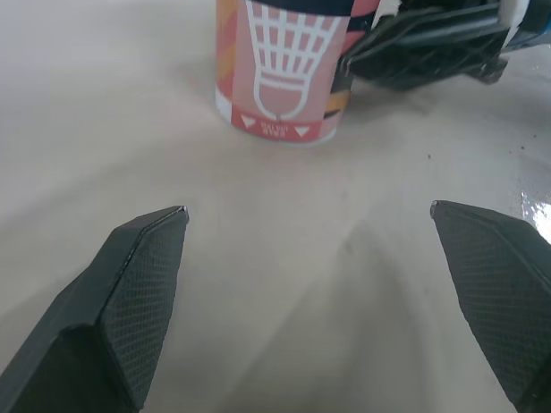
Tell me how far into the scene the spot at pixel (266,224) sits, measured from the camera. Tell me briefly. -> About 13.1 centimeters from the camera.
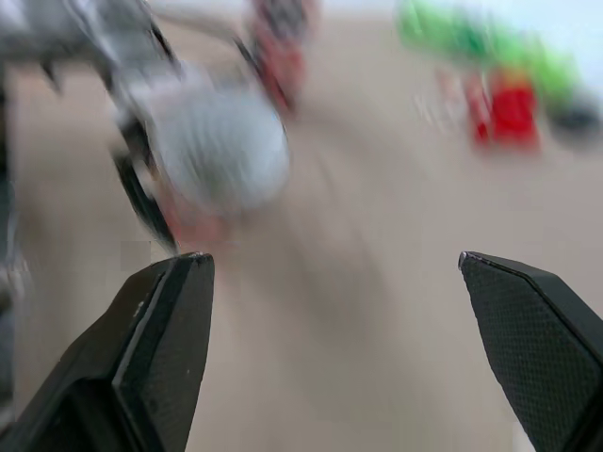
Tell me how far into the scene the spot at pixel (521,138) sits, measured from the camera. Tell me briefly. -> About 46.5 centimeters from the camera.
